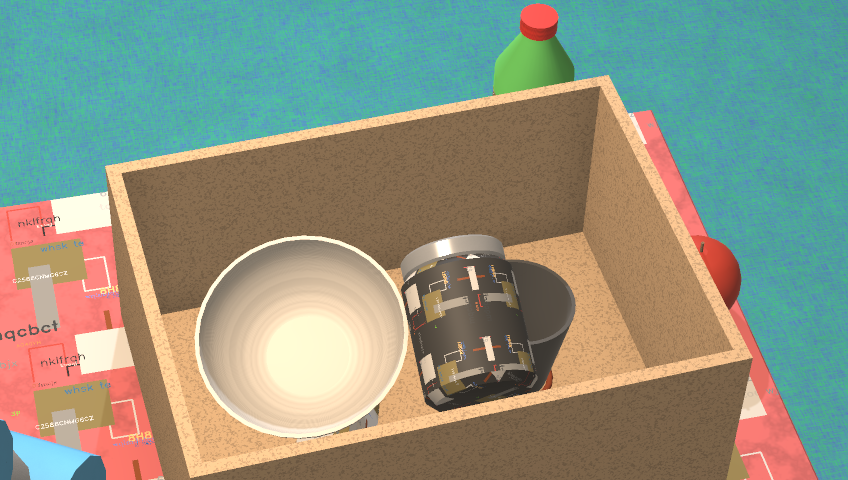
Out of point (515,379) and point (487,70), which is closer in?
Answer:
point (515,379)
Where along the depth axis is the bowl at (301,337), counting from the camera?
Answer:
approx. 1.62 metres
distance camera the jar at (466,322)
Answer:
approx. 1.53 metres
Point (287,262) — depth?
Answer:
approx. 1.62 metres
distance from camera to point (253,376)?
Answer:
approx. 1.61 metres
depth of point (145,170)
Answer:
approx. 1.64 metres
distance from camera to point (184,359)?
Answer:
approx. 1.73 metres
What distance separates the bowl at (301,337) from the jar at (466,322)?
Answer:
approx. 0.16 metres
